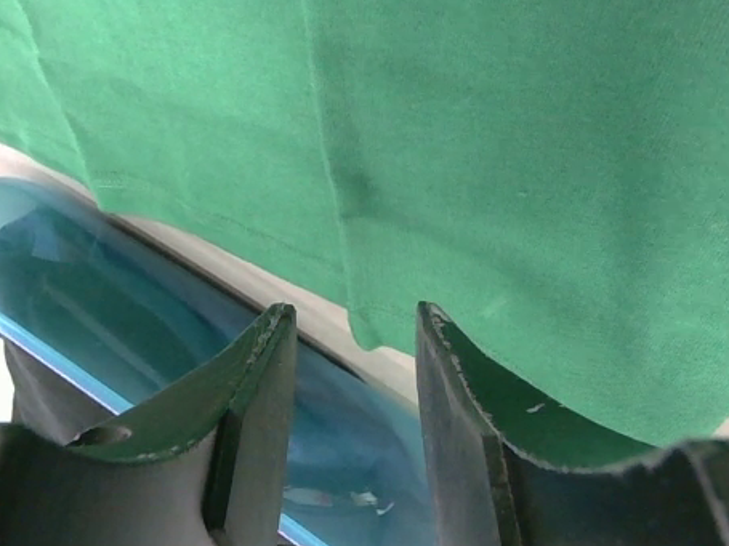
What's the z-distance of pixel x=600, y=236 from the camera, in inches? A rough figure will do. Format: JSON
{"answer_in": 5}

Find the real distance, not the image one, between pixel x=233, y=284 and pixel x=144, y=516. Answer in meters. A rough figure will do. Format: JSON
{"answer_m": 0.23}

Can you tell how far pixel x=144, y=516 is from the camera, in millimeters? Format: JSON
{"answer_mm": 52}

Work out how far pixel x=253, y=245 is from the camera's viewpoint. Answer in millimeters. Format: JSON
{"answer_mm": 239}

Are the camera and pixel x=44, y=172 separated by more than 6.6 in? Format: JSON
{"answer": true}

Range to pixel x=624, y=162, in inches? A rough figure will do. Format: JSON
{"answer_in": 5}

